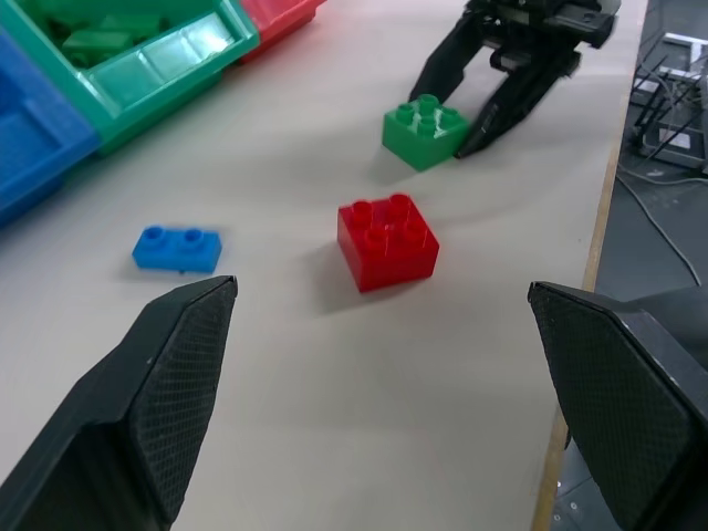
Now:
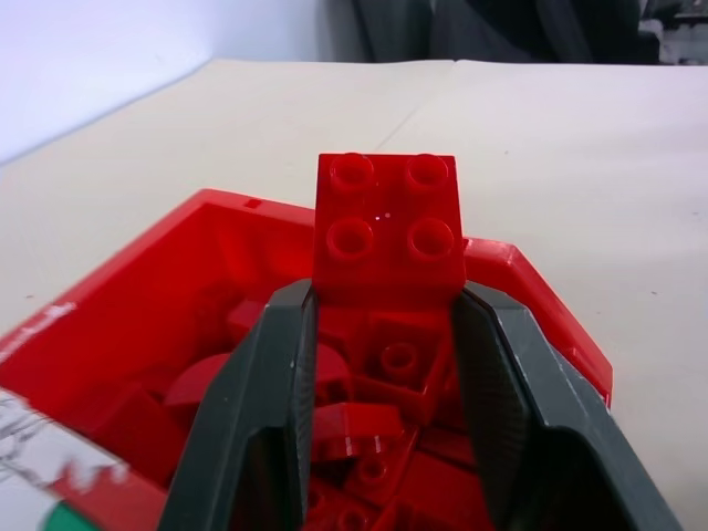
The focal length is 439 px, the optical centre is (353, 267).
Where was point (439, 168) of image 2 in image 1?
out of view
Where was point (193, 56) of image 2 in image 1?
out of view
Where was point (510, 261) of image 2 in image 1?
out of view
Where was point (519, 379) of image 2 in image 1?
on the gripper
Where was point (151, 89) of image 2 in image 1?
out of view
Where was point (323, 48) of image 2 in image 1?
out of view
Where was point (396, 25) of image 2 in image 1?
out of view
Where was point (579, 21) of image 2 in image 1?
out of view
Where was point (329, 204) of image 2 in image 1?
out of view
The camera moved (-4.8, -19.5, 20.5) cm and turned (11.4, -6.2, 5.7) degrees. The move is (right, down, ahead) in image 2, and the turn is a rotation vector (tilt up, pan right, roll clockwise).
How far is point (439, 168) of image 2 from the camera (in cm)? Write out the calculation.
In image 1: out of view, so can't triangulate
Depth: about 10.2 cm
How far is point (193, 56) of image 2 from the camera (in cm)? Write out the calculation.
In image 1: out of view, so can't triangulate
Depth: about 61.7 cm
